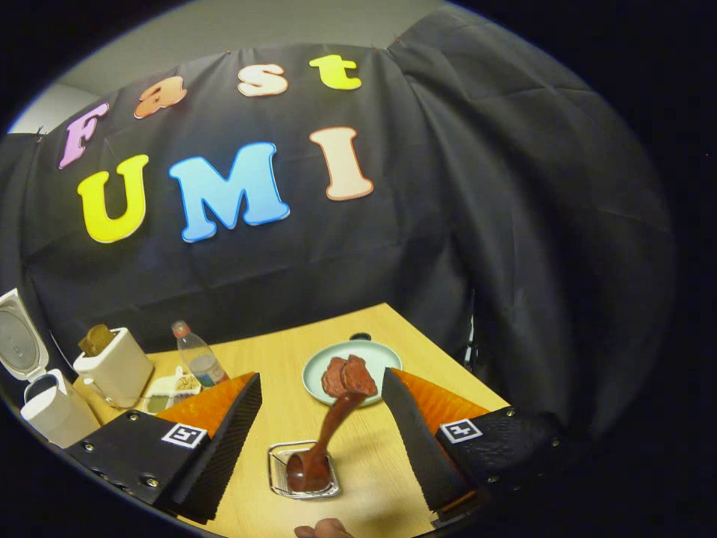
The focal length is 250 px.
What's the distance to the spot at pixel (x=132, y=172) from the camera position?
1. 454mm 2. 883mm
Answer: 1
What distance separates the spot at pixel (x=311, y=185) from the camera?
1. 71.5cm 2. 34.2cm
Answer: 1
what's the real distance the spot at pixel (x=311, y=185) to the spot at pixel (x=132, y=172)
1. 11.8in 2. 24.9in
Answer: 2
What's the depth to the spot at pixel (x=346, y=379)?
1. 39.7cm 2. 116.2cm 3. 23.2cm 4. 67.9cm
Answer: 1
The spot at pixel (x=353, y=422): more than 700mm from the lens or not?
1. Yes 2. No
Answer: 2
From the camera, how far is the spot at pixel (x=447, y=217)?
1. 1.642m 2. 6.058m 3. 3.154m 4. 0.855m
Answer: 4
